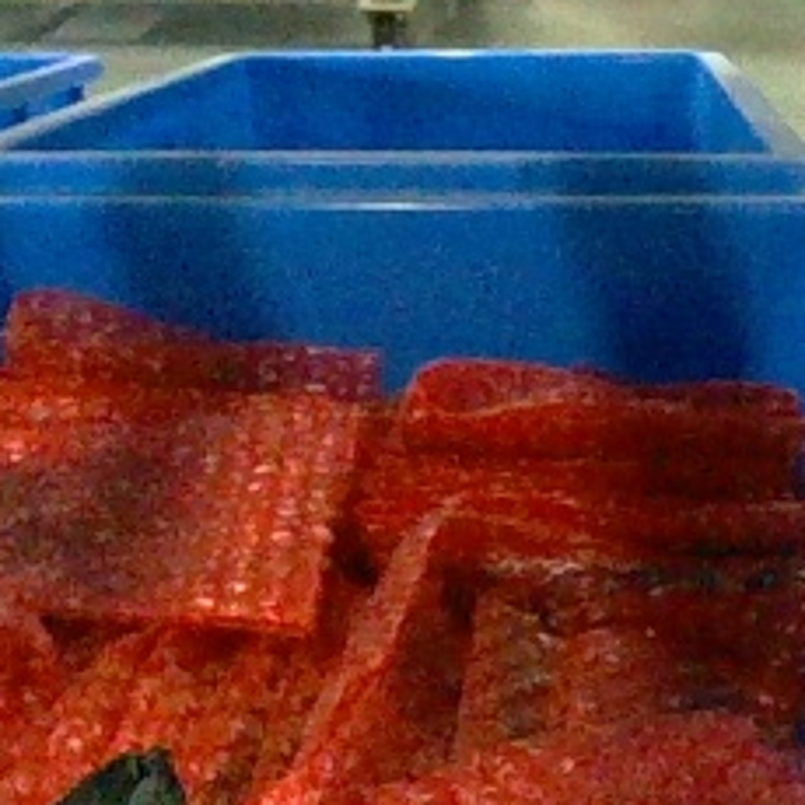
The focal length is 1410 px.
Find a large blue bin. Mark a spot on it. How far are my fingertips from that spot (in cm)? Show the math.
Where the fingertips would meet: pixel (731, 795), depth ≈ 10.1 cm
Large blue bin: pixel (246, 120), depth ≈ 94.7 cm
Forward = object depth − fingertip depth = 94.7 − 10.1 = 84.6 cm
Right of the fingertips ≈ -25.1 cm
Down from the fingertips ≈ -26.3 cm
Distance = √(forward² + right² + down²) = √(84.6² + (-25.1)² + (-26.3)²) = 92.1 cm
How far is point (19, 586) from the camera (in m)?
0.395
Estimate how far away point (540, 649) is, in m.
0.412
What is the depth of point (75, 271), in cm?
53.6
